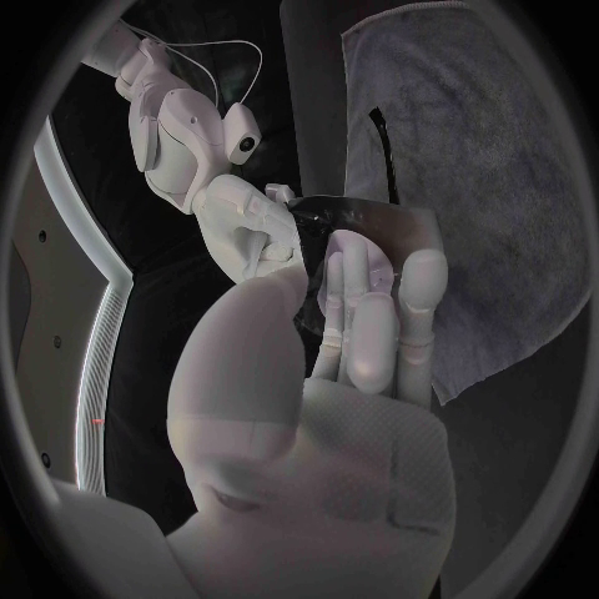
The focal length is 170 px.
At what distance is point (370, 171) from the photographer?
0.202 metres

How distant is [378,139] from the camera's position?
0.159m

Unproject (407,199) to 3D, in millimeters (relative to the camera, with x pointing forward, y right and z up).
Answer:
(152, 117, 89)

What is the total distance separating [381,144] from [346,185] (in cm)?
13.0

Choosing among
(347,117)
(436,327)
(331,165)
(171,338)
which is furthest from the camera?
(171,338)

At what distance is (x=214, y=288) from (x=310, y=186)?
28.54 inches

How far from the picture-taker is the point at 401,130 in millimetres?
122

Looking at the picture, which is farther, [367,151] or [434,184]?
[367,151]

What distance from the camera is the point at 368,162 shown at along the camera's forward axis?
197 mm

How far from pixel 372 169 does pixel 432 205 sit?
10.6 centimetres

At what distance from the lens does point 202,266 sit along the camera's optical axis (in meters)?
1.021

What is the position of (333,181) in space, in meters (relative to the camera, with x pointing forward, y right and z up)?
(0.340, 0.073, 0.211)

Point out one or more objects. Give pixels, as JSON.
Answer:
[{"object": "dark packet", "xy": [370, 231]}, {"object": "mat", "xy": [499, 151]}]

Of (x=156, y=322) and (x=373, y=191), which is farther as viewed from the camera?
(x=156, y=322)

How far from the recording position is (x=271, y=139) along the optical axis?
890 millimetres

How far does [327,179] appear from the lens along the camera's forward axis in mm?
372

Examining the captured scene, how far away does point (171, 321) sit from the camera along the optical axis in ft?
2.827

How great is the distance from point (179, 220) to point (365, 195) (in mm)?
1326
